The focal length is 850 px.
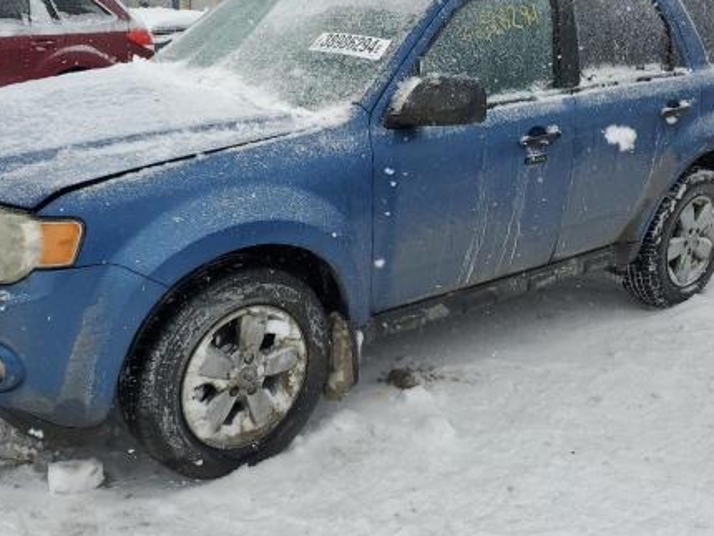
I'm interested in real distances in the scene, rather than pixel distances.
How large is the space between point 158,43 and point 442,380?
873 centimetres

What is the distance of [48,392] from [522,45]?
2.35 meters

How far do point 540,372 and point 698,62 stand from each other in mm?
1799

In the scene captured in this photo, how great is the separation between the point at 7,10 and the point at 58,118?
500cm

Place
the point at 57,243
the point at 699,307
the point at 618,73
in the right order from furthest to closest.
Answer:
the point at 699,307
the point at 618,73
the point at 57,243

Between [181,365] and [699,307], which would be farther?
[699,307]

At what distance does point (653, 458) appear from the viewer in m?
3.28

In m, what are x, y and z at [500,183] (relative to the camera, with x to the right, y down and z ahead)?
(0.59, -0.35, 3.51)

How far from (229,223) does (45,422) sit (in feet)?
2.84

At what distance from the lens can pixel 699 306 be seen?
15.6 feet

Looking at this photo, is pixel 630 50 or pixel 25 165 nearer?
pixel 25 165

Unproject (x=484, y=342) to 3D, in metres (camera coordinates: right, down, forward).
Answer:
(0.62, 0.36, 4.26)

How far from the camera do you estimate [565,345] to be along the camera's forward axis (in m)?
4.25

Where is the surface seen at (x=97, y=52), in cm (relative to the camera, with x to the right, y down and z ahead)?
(-240, -199, 767)

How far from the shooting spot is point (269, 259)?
3002 millimetres

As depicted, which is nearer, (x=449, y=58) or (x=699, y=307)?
(x=449, y=58)

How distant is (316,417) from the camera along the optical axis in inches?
137

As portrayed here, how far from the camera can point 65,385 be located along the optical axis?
2610mm

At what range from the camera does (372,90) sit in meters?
3.15

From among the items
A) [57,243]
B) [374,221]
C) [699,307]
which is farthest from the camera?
[699,307]

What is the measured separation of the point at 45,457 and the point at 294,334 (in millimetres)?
1017

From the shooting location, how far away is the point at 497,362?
403 centimetres

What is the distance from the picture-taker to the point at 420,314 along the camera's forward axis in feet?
11.6
